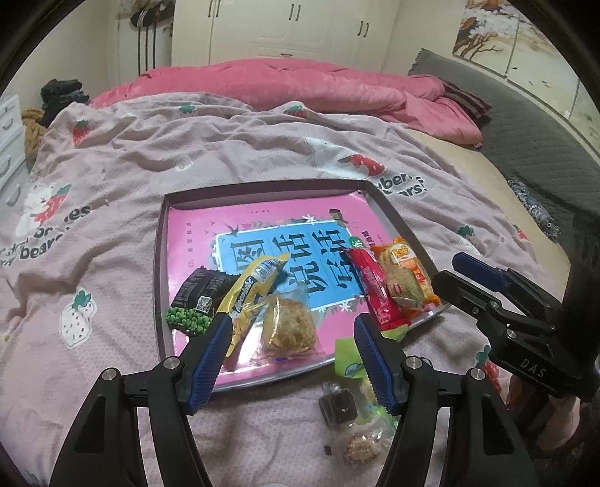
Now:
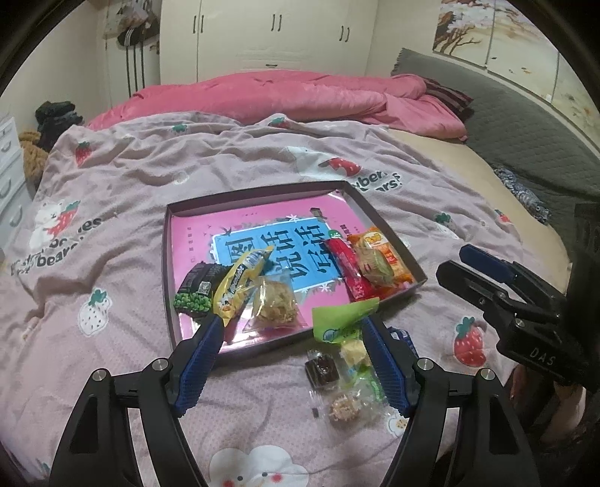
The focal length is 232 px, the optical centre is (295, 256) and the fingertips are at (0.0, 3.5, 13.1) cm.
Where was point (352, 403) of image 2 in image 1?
[372, 445]
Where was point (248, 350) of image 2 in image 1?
[255, 381]
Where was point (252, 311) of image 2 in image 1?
[262, 335]
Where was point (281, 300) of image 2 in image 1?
[298, 325]
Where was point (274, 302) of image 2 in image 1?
[289, 329]
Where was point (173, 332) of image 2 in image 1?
[164, 352]
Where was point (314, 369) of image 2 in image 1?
[331, 406]
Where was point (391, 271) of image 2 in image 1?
[422, 294]
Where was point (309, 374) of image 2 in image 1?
[324, 411]
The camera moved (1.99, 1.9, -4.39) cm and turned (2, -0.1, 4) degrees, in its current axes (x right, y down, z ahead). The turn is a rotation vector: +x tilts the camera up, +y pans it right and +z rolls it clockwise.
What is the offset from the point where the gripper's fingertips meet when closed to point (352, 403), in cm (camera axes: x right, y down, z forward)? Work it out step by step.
In image 1: (372, 445)
Lens distortion: too large to triangulate
Depth ≈ 16.4 cm
Right of the camera ≈ 4.9 cm
Down from the camera ≈ 12.5 cm
From the fingertips = (right, down, depth) − fingertips = (4.9, 12.5, 16.4) − (0.0, 3.5, 13.1) = (4.9, 9.0, 3.3) cm
Between the fingers? no
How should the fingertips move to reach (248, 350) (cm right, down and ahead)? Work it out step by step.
In image 1: (255, 381)
Lens distortion: too large to triangulate
Depth ≈ 19.1 cm
Right of the camera ≈ -4.2 cm
Down from the camera ≈ 8.3 cm
From the fingertips = (right, down, depth) − fingertips = (-4.2, 8.3, 19.1) − (0.0, 3.5, 13.1) = (-4.2, 4.8, 6.0) cm
Between the fingers? no
